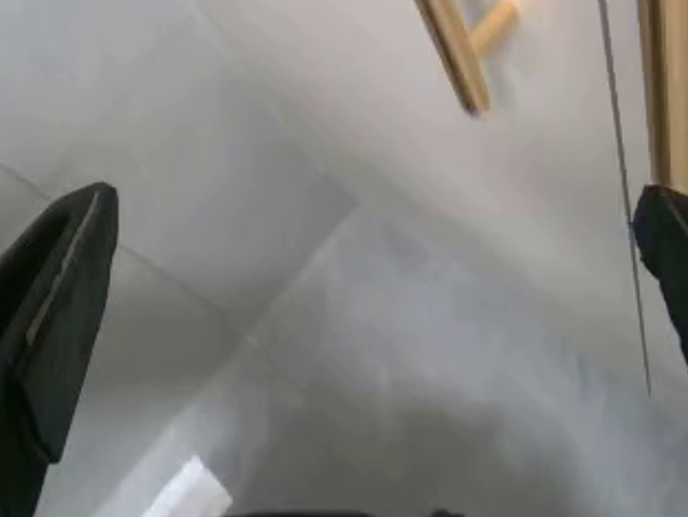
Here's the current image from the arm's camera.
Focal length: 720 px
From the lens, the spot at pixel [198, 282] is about 87 centimeters away.
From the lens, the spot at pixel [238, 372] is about 97 centimeters away.
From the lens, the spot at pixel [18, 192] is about 67 centimeters away.
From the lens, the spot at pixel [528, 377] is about 79 centimeters away.
